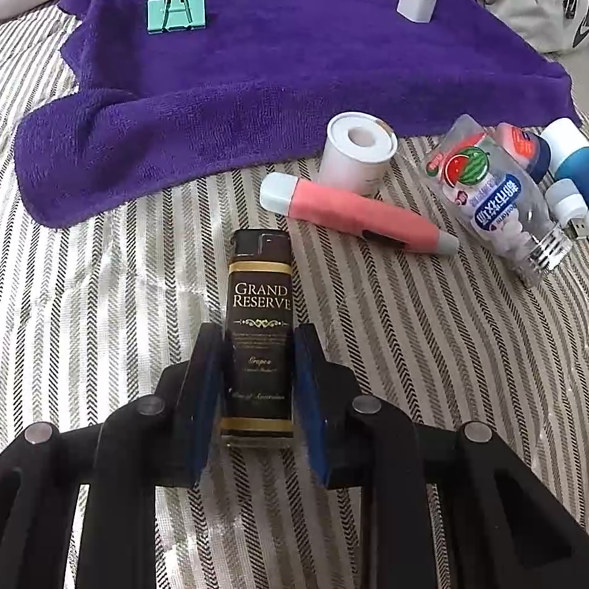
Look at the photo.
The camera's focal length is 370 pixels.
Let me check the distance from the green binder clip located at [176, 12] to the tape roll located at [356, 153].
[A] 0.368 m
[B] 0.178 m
B
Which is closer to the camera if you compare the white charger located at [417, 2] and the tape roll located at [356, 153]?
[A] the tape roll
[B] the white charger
A
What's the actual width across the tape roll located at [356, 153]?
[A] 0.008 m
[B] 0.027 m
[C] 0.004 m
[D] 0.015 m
B
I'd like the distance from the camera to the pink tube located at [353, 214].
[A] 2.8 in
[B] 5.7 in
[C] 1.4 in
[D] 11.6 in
B
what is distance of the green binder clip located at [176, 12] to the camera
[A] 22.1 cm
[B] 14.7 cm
A
